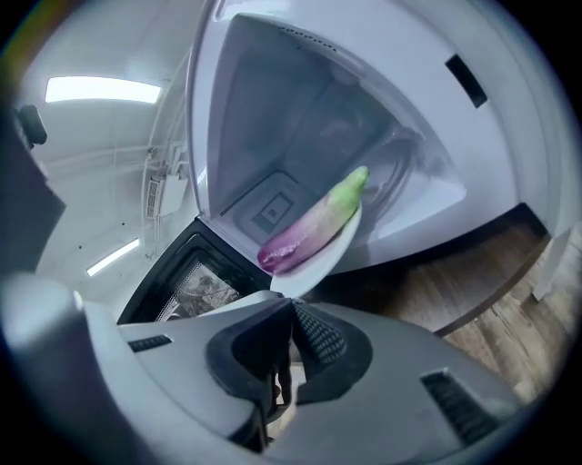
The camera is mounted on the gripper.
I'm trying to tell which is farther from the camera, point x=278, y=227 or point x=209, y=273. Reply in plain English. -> Point x=278, y=227, by depth.
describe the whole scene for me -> A gripper at the bottom of a fisheye view holds a white plate with an eggplant on it, in front of an open white compartment. There are bright ceiling lights on the left and wood-look flooring at the lower right.
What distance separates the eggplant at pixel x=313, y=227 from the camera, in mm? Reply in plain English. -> Maybe 132 mm.
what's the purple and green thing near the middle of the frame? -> It looks like an eggplant.
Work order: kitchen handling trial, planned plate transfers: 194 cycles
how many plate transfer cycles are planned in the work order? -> The work order plans 194 cycles.
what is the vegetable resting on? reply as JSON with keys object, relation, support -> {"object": "eggplant", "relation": "on", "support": "white plate"}
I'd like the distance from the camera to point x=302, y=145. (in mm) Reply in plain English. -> Its depth is about 320 mm.
